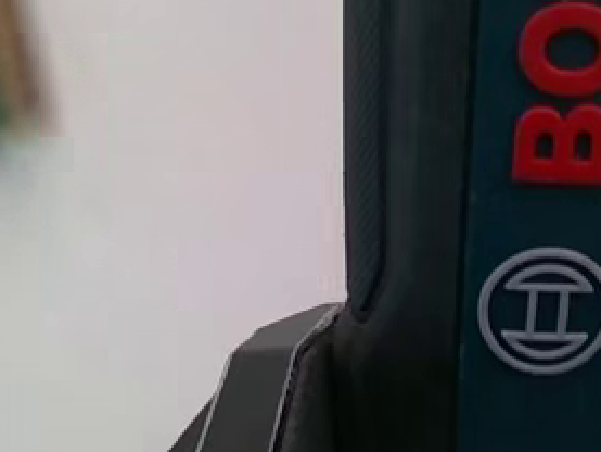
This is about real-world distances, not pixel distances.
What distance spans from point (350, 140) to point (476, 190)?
0.042 ft

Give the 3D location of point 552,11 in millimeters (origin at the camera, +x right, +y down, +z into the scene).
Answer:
(18, -16, 61)

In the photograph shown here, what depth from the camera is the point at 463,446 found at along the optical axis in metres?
0.073

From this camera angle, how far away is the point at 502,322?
2.68 inches

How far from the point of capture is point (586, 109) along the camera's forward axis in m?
0.062

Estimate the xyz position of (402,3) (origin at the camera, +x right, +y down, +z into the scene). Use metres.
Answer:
(0.008, -0.017, 0.065)

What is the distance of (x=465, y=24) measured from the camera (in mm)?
63

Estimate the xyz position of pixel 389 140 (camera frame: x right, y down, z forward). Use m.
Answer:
(0.007, -0.007, 0.069)

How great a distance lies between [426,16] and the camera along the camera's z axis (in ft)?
0.210

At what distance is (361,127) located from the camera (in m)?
0.071

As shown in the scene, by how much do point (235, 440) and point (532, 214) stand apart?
0.030 m

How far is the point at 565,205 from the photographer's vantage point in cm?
6.4

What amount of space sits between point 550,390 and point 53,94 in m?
0.136

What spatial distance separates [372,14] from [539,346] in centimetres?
3.0

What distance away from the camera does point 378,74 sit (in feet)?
0.224

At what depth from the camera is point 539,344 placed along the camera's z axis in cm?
6.8
